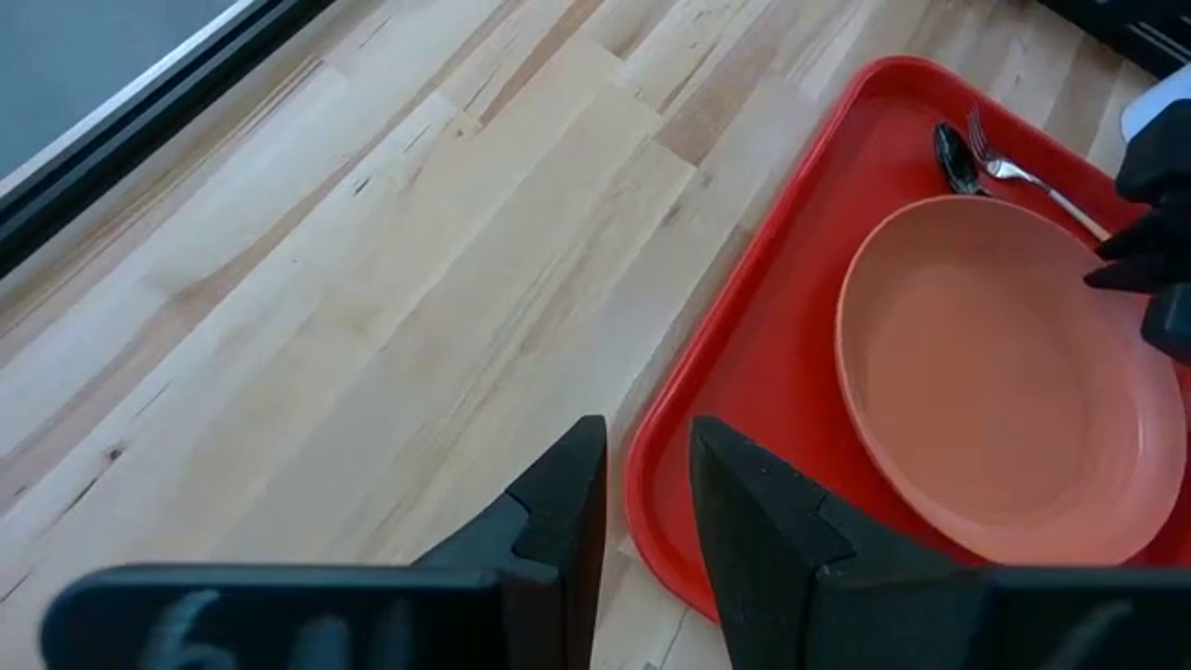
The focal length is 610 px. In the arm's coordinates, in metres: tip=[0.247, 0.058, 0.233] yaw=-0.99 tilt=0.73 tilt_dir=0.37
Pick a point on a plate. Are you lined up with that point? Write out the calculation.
Plate: at (1005, 393)
Where the gripper would land if it went straight down: (541, 528)
Offset right in the picture ≈ 0.321 m
Offset up in the picture ≈ 0.090 m
Picture right, in the arm's axes = (cos(yaw), sin(yaw)) = (cos(-0.99), sin(-0.99)) = (0.549, -0.836)
Picture up, in the arm's axes = (-sin(yaw), cos(yaw)) = (0.836, 0.549)
Move = offset right × picture right + offset up × picture up = 0.321 × (0.549, -0.836) + 0.090 × (0.836, 0.549) = (0.251, -0.219) m
Target = tip + move = (0.247, 0.058) + (0.251, -0.219) = (0.498, -0.161) m
Distance to move = √(0.251² + (-0.219)²) = 0.333 m
Lined up (within 0.02 m)? 0.333 ≥ 0.02, so no
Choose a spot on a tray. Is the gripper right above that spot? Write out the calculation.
Tray: at (745, 335)
Where the gripper would land if it went straight down: (541, 528)
Offset right in the picture ≈ 0.130 m
Offset up in the picture ≈ 0.122 m
Picture right, in the arm's axes = (cos(yaw), sin(yaw)) = (cos(-0.99), sin(-0.99)) = (0.549, -0.836)
Picture up, in the arm's axes = (-sin(yaw), cos(yaw)) = (0.836, 0.549)
Move = offset right × picture right + offset up × picture up = 0.130 × (0.549, -0.836) + 0.122 × (0.836, 0.549) = (0.173, -0.042) m
Target = tip + move = (0.247, 0.058) + (0.173, -0.042) = (0.420, 0.016) m
Distance to move = √(0.173² + (-0.042)²) = 0.178 m
Lined up (within 0.02 m)? 0.178 ≥ 0.02, so no
